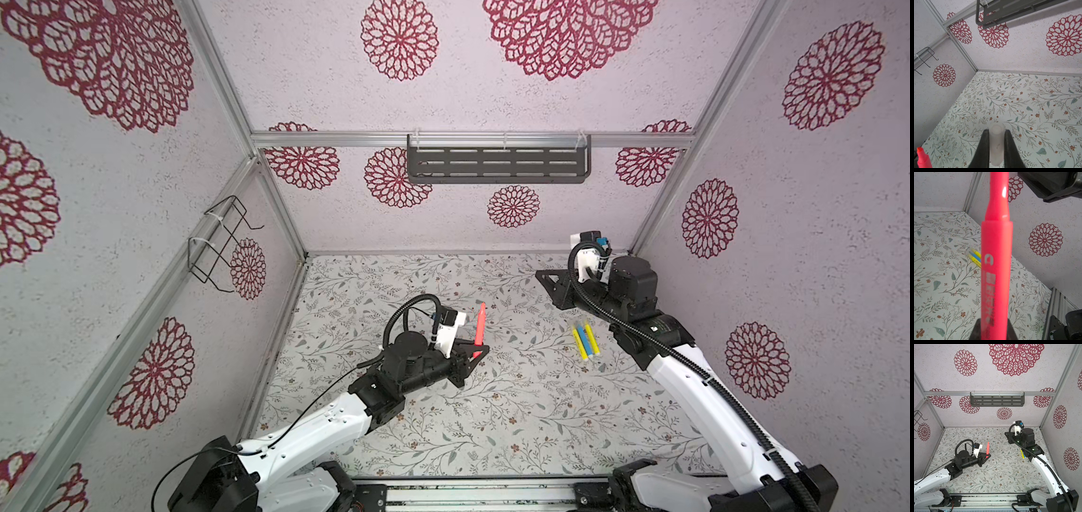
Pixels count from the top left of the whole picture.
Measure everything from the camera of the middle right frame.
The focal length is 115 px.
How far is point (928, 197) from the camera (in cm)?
58.1
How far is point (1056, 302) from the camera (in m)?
0.576
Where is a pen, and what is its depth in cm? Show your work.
Pixel: (997, 263)
Opposite edges: (981, 259), (1011, 259)
Apparent span = 1011 - 981 = 30 px
Actual span ≈ 1.5 cm
Depth = focal length · actual span / apparent span = 115 · 1.5 / 30 = 5.8 cm
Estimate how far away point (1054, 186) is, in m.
0.150
